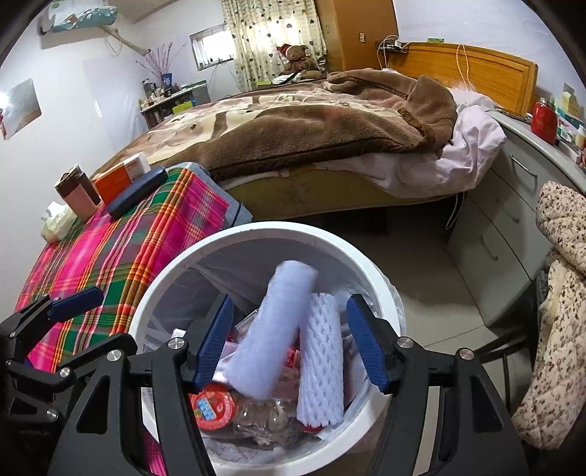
What's the length of the vector from the pale foam sleeve located at (271, 330) to the red lid located at (212, 408)?
=> About 0.091 metres, straight-line.
Check whether the pale foam sleeve located at (271, 330) lies at a greater depth than the white trash bin located at (256, 229). (Y/N)
=> N.
dist the spot at pixel (234, 75) to the white trash bin located at (256, 229)?
=> It's about 2.715 metres.
Distance of the red lid located at (212, 408) from the lens?
=> About 0.144 metres.
Find the difference in distance from the camera, the spot at pixel (200, 225) versus the spot at pixel (425, 362).
=> By about 0.329 metres.
Would the spot at pixel (367, 94) be more than 2 metres from the camera in this shot? (Y/N)
=> N.
distance from camera to the spot at pixel (234, 75)?
=> 2.051 metres from the camera.
